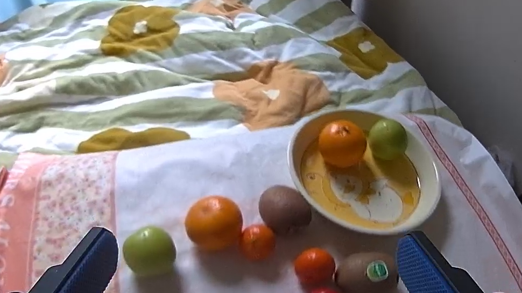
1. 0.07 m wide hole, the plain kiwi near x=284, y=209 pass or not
Yes
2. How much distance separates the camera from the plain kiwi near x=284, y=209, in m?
0.333 m
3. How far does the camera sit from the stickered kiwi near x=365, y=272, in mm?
284 mm
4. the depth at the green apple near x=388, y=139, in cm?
39.8 cm
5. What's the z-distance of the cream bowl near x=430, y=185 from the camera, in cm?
37.7 cm
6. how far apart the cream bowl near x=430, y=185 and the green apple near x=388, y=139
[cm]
8.2 cm
